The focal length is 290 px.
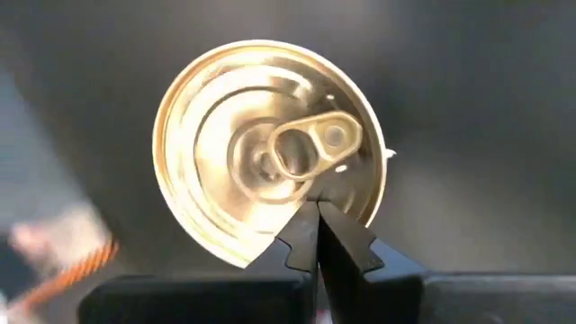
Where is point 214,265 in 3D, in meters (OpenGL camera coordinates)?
(-0.043, -0.057, -0.163)

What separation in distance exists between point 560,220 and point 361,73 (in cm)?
10.6

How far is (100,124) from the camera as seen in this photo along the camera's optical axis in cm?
13.9

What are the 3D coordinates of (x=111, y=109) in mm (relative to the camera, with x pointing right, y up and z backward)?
(-84, 25, -135)

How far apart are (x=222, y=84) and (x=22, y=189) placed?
134mm

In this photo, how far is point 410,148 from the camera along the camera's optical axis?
12.2 centimetres

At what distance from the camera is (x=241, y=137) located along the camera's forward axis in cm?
13.0

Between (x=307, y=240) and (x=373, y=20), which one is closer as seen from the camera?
(x=307, y=240)

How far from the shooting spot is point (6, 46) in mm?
132

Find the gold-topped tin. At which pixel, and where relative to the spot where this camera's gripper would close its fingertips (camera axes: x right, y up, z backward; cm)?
[269,148], offset (-2.0, 2.5, -1.6)

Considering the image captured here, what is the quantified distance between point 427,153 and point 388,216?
0.033 metres

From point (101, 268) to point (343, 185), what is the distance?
0.493 feet

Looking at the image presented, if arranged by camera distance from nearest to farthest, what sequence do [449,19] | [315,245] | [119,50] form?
[315,245] → [449,19] → [119,50]

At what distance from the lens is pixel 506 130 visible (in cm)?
11.5

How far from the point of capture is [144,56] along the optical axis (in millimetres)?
124

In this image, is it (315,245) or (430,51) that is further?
(430,51)

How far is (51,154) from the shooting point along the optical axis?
0.148 metres

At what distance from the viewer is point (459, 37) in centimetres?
10.7
